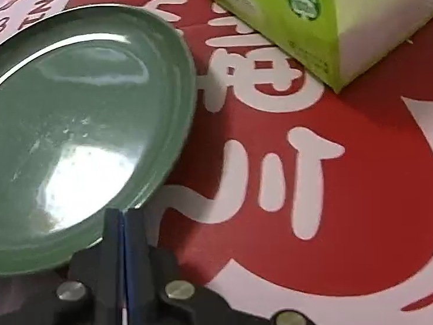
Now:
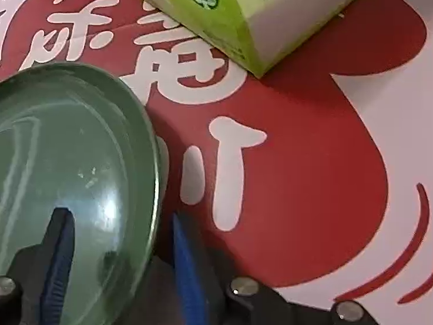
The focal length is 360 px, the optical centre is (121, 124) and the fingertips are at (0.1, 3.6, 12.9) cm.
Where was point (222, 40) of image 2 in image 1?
[307, 52]
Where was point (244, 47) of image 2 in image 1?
[331, 61]
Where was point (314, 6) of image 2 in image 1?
[390, 30]
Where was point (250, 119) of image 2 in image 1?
[328, 131]
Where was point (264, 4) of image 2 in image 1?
[354, 23]
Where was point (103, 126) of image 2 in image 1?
[187, 121]
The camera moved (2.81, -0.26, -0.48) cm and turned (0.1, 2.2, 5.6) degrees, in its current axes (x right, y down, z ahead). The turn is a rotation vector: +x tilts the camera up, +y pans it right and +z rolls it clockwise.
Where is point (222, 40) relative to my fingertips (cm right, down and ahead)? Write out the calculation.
Same point in image 1: (307, 52)
Lens distortion: too large to triangulate
Estimated depth ≈ 14.4 cm
Right of the camera ≈ 4.2 cm
Down from the camera ≈ -3.5 cm
Offset = (right, down, depth) − fingertips = (4.2, -3.5, 14.4) − (0.1, 3.6, 12.9) = (4.1, -7.1, 1.5) cm
Is that point where the fingertips would close? no
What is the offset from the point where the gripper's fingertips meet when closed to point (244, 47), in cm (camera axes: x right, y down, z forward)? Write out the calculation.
Same point in image 1: (331, 61)
Lens distortion: too large to triangulate
Estimated depth ≈ 13.3 cm
Right of the camera ≈ 4.8 cm
Down from the camera ≈ -3.0 cm
Offset = (right, down, depth) − fingertips = (4.8, -3.0, 13.3) − (0.1, 3.6, 12.9) = (4.7, -6.6, 0.4) cm
Is that point where the fingertips would close? no
